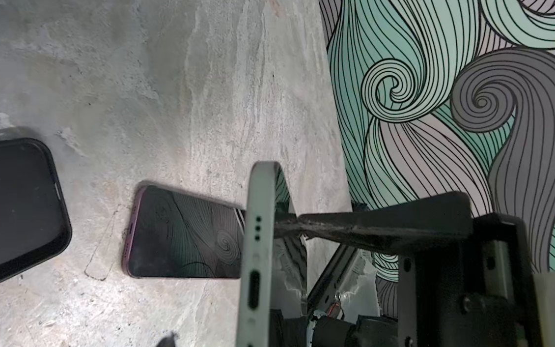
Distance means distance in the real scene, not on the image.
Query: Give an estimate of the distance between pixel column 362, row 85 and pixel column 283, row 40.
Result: 24.9 centimetres
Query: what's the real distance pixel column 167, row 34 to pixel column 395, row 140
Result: 50.1 centimetres
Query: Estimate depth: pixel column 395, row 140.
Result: 66.4 centimetres
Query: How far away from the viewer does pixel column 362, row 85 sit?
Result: 65.3 centimetres
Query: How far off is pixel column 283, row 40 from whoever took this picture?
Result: 46.0 centimetres
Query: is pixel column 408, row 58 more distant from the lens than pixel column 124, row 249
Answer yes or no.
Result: yes
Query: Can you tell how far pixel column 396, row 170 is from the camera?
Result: 68.7 centimetres
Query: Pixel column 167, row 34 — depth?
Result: 29.5 centimetres
